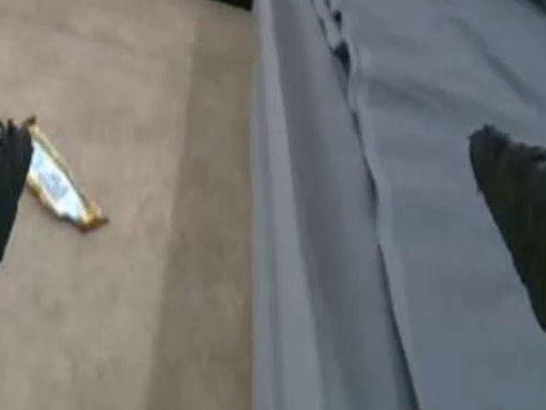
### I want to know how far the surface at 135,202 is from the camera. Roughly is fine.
81cm, roughly.

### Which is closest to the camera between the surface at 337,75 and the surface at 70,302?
Should be the surface at 337,75.

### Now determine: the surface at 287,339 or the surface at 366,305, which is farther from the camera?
Farther: the surface at 287,339

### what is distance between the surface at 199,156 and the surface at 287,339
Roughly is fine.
Approximately 57cm.

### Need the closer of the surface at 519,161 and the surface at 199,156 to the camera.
The closer one is the surface at 519,161.

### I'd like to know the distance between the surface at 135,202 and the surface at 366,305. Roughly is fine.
My estimate is 57cm.

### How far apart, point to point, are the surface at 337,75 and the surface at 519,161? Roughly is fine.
The distance is about 37cm.

